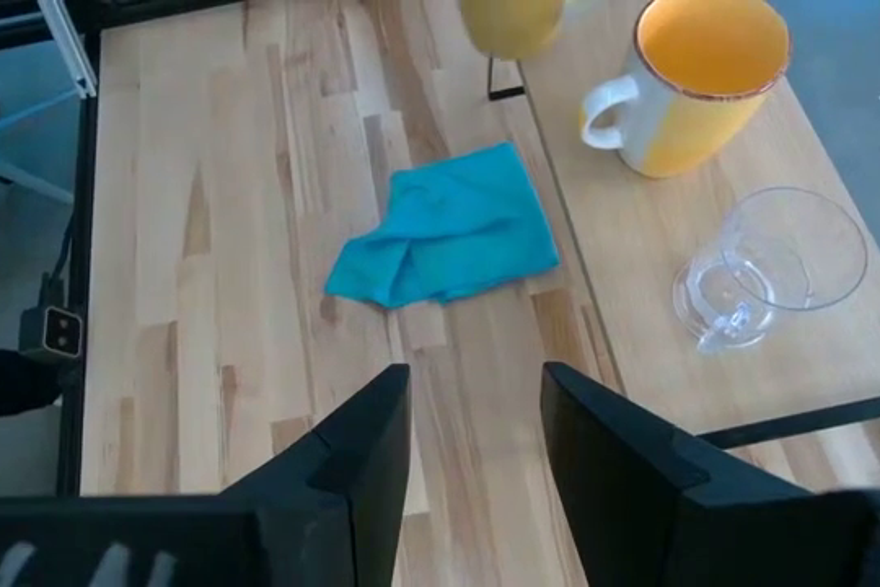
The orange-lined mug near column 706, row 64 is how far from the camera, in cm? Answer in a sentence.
The z-distance from the camera to the orange-lined mug near column 706, row 64 is 33.5cm.
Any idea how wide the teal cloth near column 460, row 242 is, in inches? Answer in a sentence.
The teal cloth near column 460, row 242 is roughly 5.6in across.
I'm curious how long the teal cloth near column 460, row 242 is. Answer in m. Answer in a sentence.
The actual length of the teal cloth near column 460, row 242 is close to 0.213m.
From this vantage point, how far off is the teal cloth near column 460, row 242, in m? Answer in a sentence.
The teal cloth near column 460, row 242 appears at a camera distance of 0.531m.
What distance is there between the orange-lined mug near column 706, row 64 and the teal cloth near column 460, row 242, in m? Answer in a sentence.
The orange-lined mug near column 706, row 64 and the teal cloth near column 460, row 242 sit about 0.263m from each other.
